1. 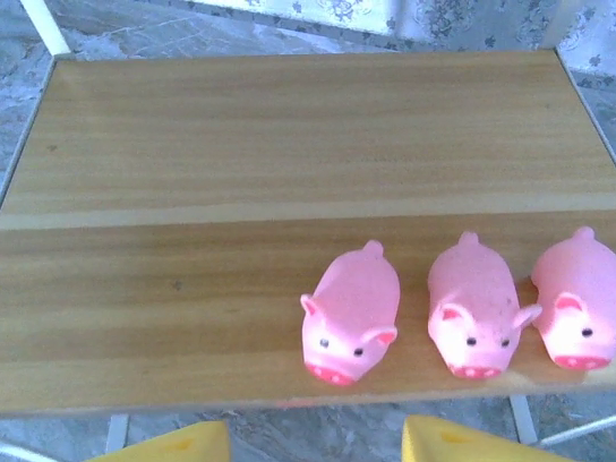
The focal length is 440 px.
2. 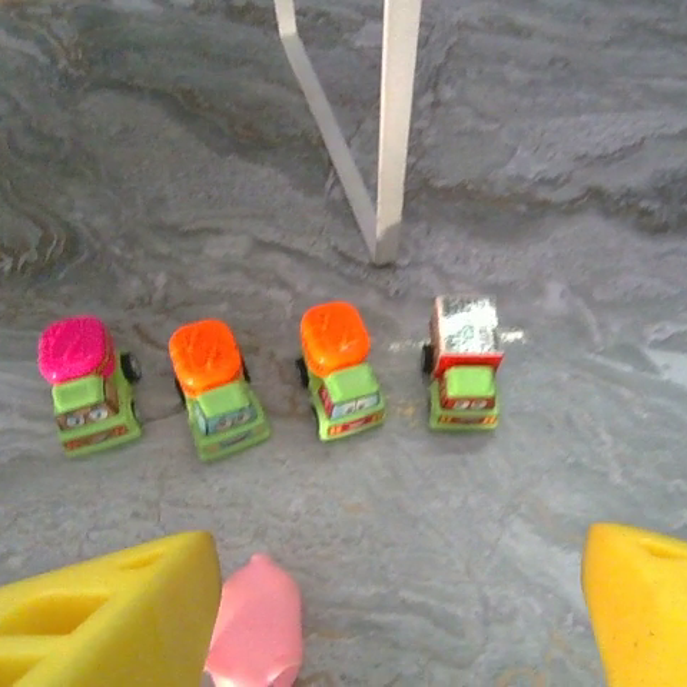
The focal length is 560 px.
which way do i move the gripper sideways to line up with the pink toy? left
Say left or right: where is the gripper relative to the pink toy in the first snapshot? left
